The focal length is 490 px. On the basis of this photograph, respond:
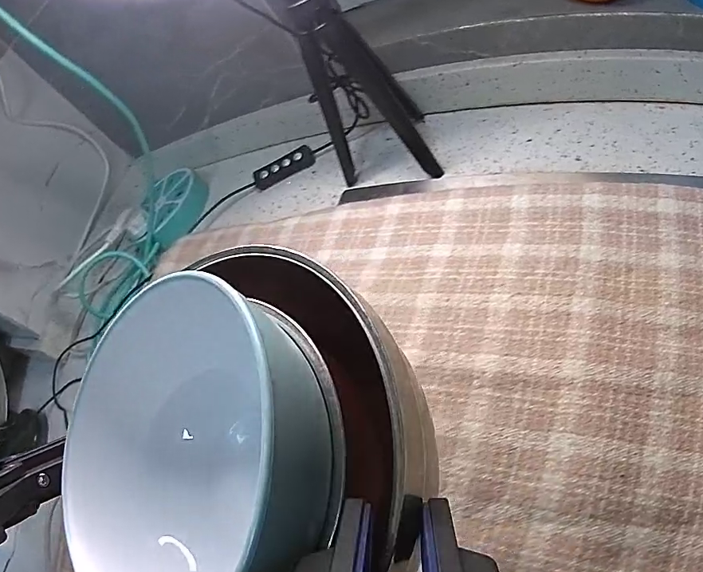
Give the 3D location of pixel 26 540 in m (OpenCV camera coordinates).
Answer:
(-0.413, 0.283, 0.450)

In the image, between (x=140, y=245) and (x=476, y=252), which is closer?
(x=476, y=252)

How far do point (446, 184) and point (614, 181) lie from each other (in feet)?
0.448

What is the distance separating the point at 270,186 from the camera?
52.4 centimetres

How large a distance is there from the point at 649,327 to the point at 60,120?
71.4 centimetres

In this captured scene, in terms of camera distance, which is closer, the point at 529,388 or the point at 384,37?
the point at 529,388

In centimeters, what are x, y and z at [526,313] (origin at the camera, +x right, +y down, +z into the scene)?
(9.8, 1.3, 26.7)

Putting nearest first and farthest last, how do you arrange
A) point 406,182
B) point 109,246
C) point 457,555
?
point 457,555
point 406,182
point 109,246

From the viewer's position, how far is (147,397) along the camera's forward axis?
15.5 centimetres

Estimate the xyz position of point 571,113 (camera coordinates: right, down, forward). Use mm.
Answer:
(184, -159, 384)

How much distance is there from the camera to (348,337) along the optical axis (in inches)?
5.21

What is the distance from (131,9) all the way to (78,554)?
51.8cm

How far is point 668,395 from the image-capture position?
20.3 centimetres

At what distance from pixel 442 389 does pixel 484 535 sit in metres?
0.084

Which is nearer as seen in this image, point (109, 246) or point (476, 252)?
point (476, 252)

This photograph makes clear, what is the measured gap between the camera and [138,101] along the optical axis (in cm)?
57.2

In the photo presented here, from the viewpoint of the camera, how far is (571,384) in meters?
0.230

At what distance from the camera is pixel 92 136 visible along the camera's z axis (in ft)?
2.048

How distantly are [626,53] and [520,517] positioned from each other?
14.36 inches

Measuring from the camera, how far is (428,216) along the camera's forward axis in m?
0.346

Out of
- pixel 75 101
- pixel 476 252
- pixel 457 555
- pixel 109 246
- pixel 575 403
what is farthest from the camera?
pixel 75 101

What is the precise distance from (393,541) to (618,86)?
0.407 m

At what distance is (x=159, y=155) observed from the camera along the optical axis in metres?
0.650
